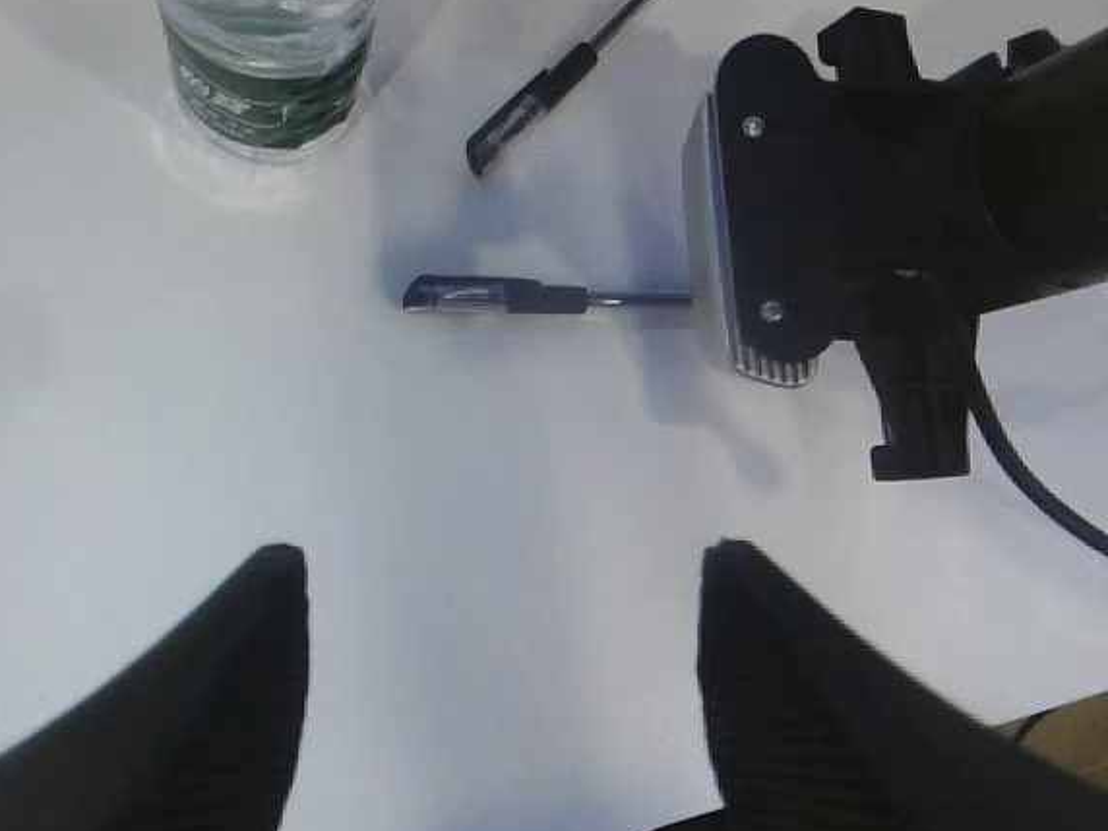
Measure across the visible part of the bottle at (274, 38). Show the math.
Real size ≈ 5.5 cm
Endpoints: (167, 38), (370, 38)
Size in the image = 370 - 167 = 203 px
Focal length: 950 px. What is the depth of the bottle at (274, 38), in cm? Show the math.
Distance = focal length × real size / size in the image = 950 × 5.5 / 203 = 25.7 cm
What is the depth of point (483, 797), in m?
0.33
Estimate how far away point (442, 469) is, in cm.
33.7
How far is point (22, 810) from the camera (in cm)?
6.6
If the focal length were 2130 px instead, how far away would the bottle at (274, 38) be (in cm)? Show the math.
Distance = focal length × real size / size in the image = 2130 × 5.5 / 203 = 57.7 cm
